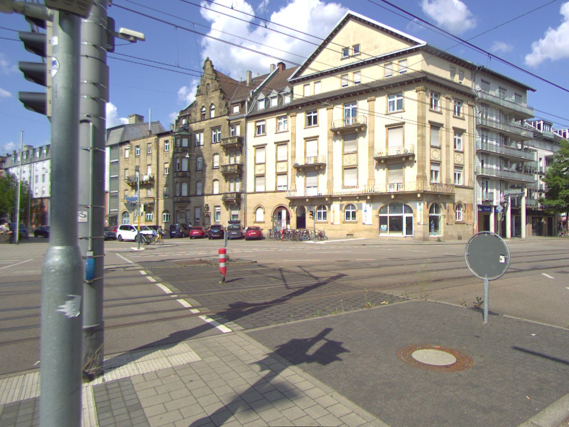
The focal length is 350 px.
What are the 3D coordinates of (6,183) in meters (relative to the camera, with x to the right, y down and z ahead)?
(-62.61, -6.54, 82.71)

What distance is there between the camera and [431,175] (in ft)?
115

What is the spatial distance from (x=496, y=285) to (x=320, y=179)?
3284 centimetres

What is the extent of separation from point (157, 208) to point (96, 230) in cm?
5763

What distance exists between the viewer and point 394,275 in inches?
369

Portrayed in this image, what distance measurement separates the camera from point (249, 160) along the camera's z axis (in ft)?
153

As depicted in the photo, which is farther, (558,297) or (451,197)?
(451,197)

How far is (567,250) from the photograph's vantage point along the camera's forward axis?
1783 cm

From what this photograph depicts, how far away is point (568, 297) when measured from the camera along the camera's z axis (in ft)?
21.9

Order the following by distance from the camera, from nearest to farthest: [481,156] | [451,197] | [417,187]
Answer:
1. [417,187]
2. [451,197]
3. [481,156]

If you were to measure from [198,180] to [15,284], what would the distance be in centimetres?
4502

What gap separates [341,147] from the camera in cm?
3889

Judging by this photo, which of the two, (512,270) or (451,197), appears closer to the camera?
(512,270)

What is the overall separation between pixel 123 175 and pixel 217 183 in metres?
23.2

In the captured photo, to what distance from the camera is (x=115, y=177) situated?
66.0 meters

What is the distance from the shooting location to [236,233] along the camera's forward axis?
40011 millimetres

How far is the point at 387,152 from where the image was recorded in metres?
35.6

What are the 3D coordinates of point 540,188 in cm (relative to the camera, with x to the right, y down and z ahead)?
(4196, -396, 5516)

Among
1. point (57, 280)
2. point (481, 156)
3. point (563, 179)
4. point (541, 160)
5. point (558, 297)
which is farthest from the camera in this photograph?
point (541, 160)

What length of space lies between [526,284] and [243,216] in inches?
1596

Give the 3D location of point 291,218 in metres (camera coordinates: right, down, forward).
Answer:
(0.87, 0.57, 42.57)

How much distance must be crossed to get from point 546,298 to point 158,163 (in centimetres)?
5810

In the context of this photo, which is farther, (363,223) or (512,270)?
(363,223)
